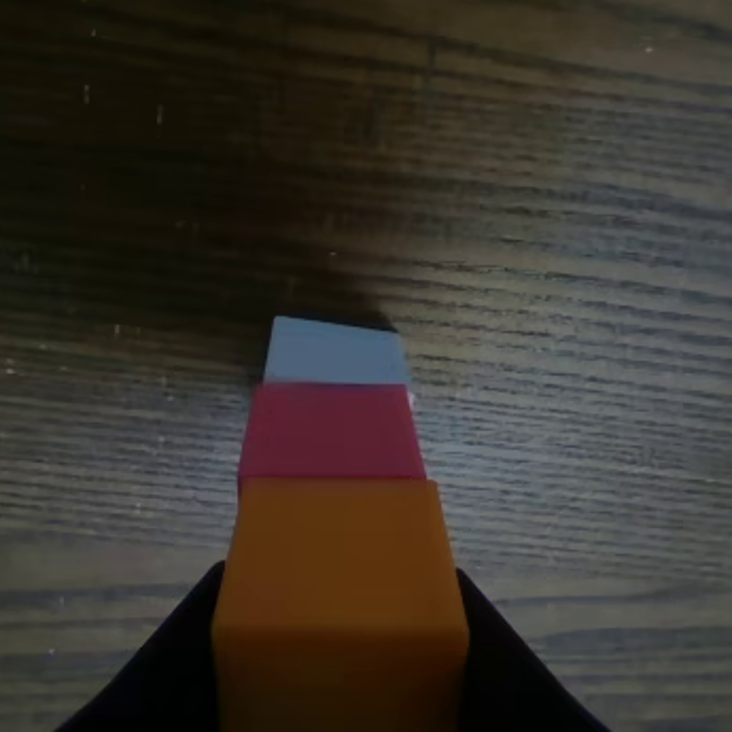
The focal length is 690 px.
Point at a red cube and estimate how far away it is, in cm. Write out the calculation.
Pixel: (327, 436)
Endpoints: (246, 431), (412, 429)
Apparent size = √((412 − 246)² + (431 − 429)²) = 166 px
Physical size ≈ 2.5 cm
Distance from the camera = focal length × physical size / apparent size = 690 × 2.5 / 166 = 10.4 cm
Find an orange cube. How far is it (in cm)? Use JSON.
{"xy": [340, 614], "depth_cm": 7.3}
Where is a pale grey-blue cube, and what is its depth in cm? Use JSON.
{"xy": [338, 351], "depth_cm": 13.1}
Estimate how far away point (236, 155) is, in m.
0.125
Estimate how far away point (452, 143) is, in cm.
12.4
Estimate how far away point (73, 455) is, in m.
0.150
